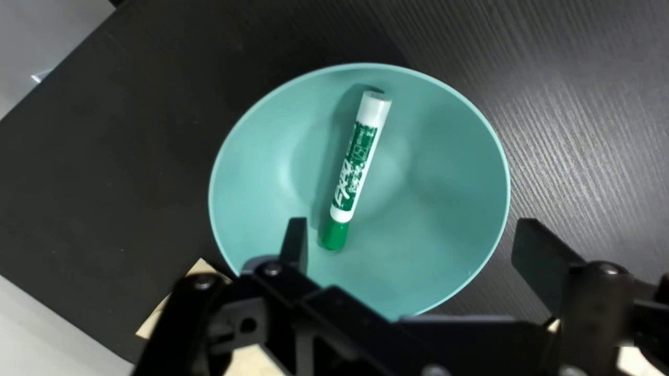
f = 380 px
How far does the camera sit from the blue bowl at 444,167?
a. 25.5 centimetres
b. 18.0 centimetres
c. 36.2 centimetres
a
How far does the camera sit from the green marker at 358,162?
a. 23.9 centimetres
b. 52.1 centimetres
a
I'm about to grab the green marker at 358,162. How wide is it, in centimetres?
1.6 centimetres
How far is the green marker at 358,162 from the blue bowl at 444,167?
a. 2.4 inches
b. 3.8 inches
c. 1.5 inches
a
